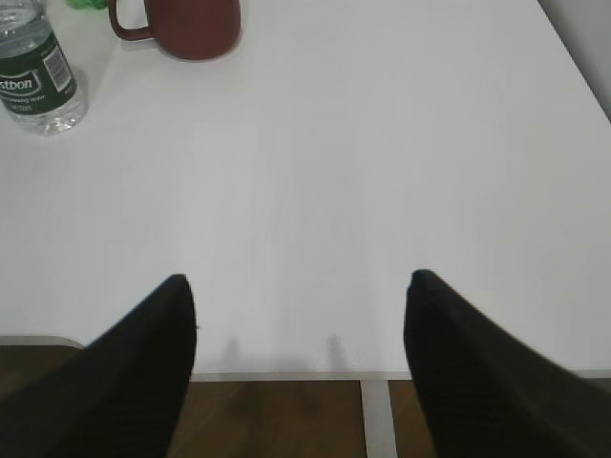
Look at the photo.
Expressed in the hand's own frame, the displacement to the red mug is 0.086 meters to the left, 0.049 meters up and 0.334 meters forward.
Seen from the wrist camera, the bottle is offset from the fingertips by 0.186 meters to the left.
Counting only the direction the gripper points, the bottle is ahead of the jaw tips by 0.256 meters.
